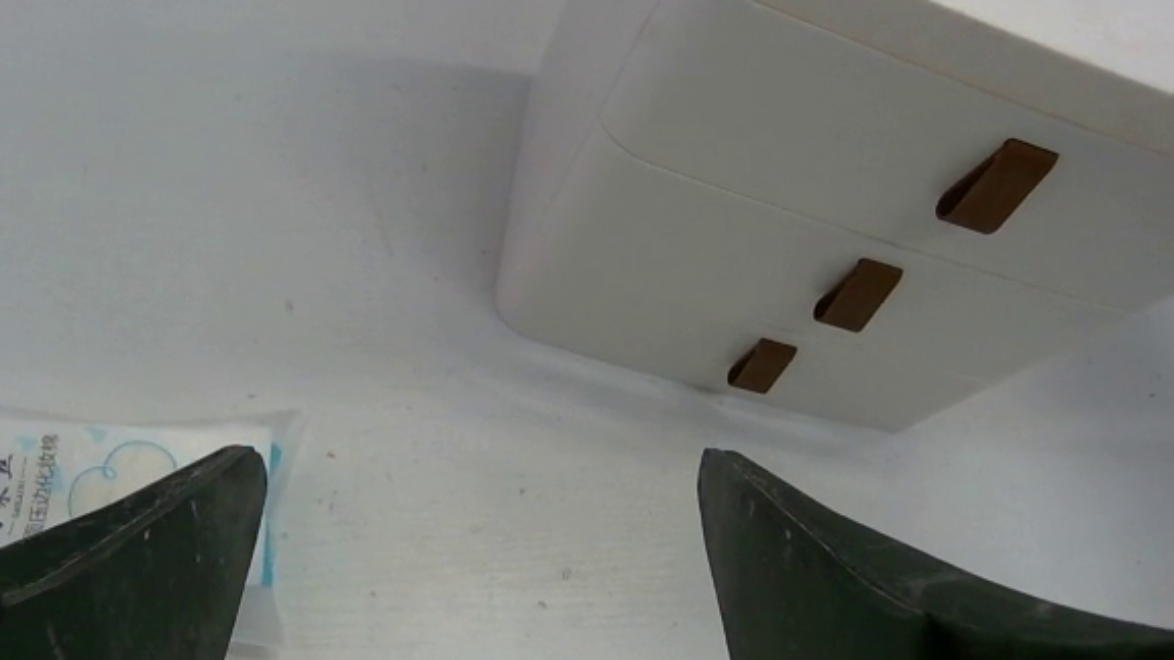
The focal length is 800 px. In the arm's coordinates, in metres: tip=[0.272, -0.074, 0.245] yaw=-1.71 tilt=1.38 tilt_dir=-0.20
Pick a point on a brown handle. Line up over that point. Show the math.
Brown handle: at (991, 194)
Where the gripper would land: (341, 652)
Error right in the picture ≈ 0.189 m
Error up in the picture ≈ 0.134 m
Picture right, in the arm's axes = (cos(yaw), sin(yaw)) = (cos(-1.71), sin(-1.71)) = (-0.139, -0.990)
Picture up, in the arm's axes = (-sin(yaw), cos(yaw)) = (0.990, -0.139)
Move = error right × picture right + error up × picture up = 0.189 × (-0.139, -0.990) + 0.134 × (0.990, -0.139) = (0.106, -0.206) m
New position = tip + move = (0.272, -0.074) + (0.106, -0.206) = (0.378, -0.280) m
Distance to move = √(0.106² + (-0.206)²) = 0.232 m
Lined up before moving (within 0.02 m)? 0.232 ≥ 0.02, so no
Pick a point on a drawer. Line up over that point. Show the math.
Drawer: at (736, 94)
Where the gripper would land: (341, 652)
Error right in the picture ≈ 0.093 m
Error up in the picture ≈ 0.153 m
Picture right, in the arm's axes = (cos(yaw), sin(yaw)) = (cos(-1.71), sin(-1.71)) = (-0.139, -0.990)
Picture up, in the arm's axes = (-sin(yaw), cos(yaw)) = (0.990, -0.139)
Move = error right × picture right + error up × picture up = 0.093 × (-0.139, -0.990) + 0.153 × (0.990, -0.139) = (0.139, -0.113) m
New position = tip + move = (0.272, -0.074) + (0.139, -0.113) = (0.411, -0.187) m
Distance to move = √(0.139² + (-0.113)²) = 0.179 m
Lined up before moving (within 0.02 m)? 0.179 ≥ 0.02, so no
